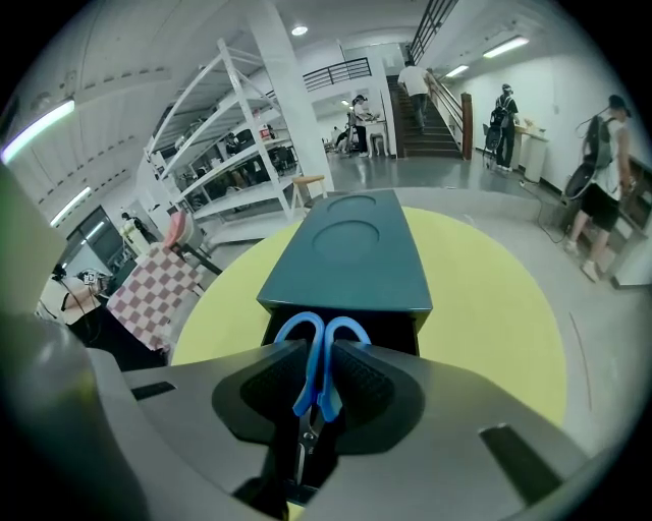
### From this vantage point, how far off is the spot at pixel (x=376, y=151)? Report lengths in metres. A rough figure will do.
2.9

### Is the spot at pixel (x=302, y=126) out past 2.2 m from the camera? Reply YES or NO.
NO

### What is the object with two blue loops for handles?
A pair of scissors

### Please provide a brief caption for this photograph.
Gripper's view of a busy indoor space

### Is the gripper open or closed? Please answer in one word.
Closed

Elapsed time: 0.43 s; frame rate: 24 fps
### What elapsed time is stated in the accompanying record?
The stated elapsed time is 0.43 s.

